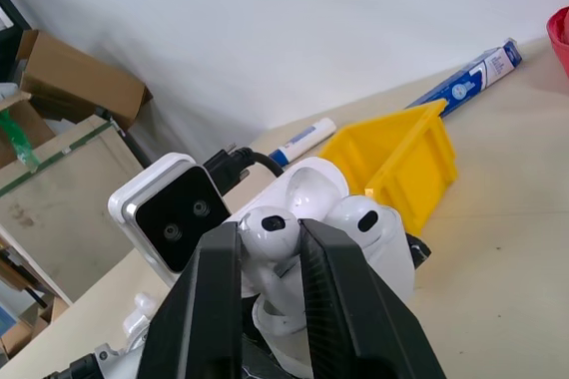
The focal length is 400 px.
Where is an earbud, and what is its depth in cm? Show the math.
Location: (354, 214)
Opposite edges: (337, 204), (381, 233)
Span in pixels = √((381 - 337)² + (233 - 204)²) = 53 px
Actual span ≈ 1.6 cm
Distance = focal length · actual span / span in pixels = 400 · 1.6 / 53 = 12.1 cm
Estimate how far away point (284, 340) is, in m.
0.110
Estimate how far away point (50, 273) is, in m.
1.040
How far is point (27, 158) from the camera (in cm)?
100.9
